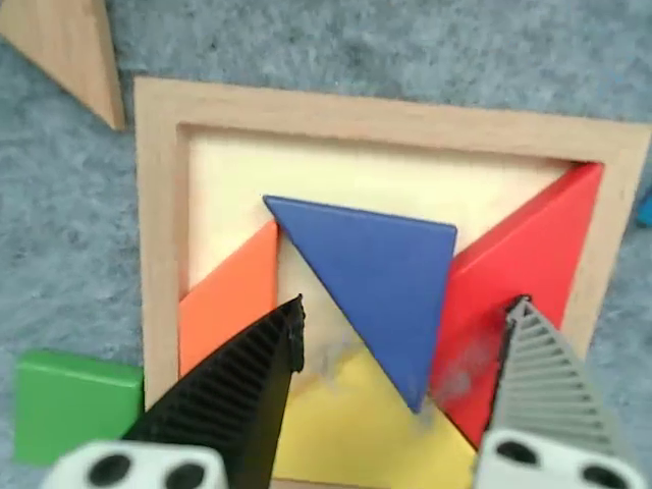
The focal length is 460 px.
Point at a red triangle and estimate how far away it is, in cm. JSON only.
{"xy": [519, 256], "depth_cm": 11.6}
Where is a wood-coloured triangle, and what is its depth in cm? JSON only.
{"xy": [70, 45], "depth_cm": 10.3}
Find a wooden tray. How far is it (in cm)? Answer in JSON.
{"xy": [158, 205], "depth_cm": 11.4}
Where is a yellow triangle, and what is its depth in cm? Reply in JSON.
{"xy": [346, 418], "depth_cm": 13.1}
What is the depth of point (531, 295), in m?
0.12
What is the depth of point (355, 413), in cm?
13.0
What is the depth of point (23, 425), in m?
0.13
